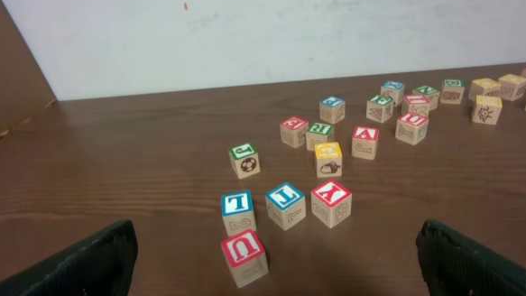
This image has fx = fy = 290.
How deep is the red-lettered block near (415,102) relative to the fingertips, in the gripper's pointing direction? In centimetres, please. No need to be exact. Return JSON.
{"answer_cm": 33}
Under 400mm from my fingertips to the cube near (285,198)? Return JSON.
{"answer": true}
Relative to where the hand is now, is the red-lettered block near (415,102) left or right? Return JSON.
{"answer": "right"}
